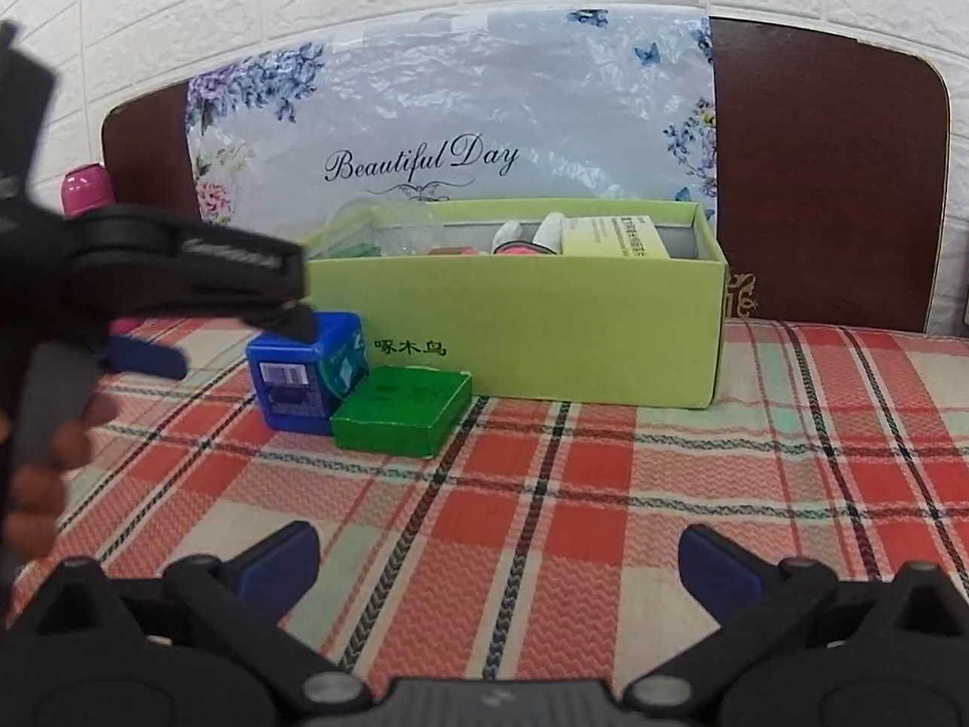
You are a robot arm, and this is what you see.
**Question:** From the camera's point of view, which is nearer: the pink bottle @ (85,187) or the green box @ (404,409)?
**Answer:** green box

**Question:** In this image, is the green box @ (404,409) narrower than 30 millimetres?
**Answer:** no

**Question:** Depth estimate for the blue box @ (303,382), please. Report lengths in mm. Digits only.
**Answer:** 299

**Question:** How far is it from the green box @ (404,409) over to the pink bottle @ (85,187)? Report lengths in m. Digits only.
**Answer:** 0.482

